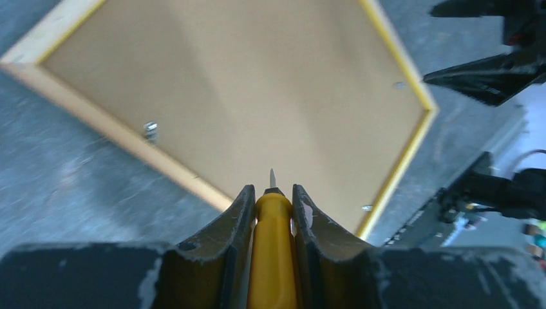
Question: I'm trying to figure out if pixel (429, 161) or the yellow-handled screwdriver at pixel (272, 251) is closer to the camera. Which?
Answer: the yellow-handled screwdriver at pixel (272, 251)

Question: I'm trying to figure out if pixel (494, 109) or pixel (29, 36) is closer to the camera. Which?
Answer: pixel (29, 36)

Question: I'm trying to figure out if pixel (109, 137) or pixel (365, 170) is closer to the camera. Which?
Answer: pixel (109, 137)

